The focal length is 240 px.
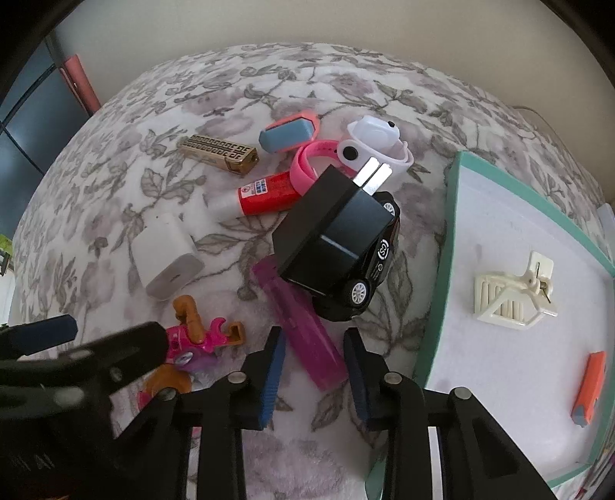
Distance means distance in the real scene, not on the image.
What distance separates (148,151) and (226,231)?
0.588 feet

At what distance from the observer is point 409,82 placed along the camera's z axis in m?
0.23

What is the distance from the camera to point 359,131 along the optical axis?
14.5 cm

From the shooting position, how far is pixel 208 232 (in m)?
0.16

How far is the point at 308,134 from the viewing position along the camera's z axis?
0.13 meters

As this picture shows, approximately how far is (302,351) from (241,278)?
0.06 m

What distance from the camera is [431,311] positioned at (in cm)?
12.4

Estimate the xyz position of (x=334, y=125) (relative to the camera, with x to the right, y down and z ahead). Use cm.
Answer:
(2.1, -13.2, 18.6)

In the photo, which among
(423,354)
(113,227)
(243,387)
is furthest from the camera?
(113,227)

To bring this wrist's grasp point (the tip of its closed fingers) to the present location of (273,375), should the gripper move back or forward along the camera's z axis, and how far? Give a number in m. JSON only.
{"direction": "back", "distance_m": 0.042}

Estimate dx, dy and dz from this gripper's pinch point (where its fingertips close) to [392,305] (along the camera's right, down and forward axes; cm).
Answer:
(4.6, -1.6, 0.3)

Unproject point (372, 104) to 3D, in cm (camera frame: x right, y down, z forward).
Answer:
(6.5, -17.7, 20.1)

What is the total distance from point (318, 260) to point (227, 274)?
7.1 cm

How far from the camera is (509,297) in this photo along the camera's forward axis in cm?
9.6

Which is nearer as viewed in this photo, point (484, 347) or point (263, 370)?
point (263, 370)

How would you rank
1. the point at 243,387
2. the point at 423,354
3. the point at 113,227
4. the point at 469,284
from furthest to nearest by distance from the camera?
the point at 113,227
the point at 469,284
the point at 423,354
the point at 243,387

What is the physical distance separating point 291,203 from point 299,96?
0.16 metres

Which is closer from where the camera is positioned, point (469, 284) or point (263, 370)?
point (263, 370)

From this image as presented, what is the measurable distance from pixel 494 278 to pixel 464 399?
0.09m

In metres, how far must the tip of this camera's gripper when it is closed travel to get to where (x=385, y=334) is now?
0.04

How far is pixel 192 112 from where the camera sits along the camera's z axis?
214mm

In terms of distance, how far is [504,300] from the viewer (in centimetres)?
9.8

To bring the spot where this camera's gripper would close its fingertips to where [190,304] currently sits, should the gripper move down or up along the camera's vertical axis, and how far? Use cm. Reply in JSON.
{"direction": "up", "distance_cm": 1.8}

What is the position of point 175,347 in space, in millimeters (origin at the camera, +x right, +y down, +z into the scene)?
(-71, 40, 105)

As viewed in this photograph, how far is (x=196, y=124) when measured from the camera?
8.23 inches

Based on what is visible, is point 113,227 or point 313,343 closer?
point 313,343

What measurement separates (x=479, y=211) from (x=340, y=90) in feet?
0.65
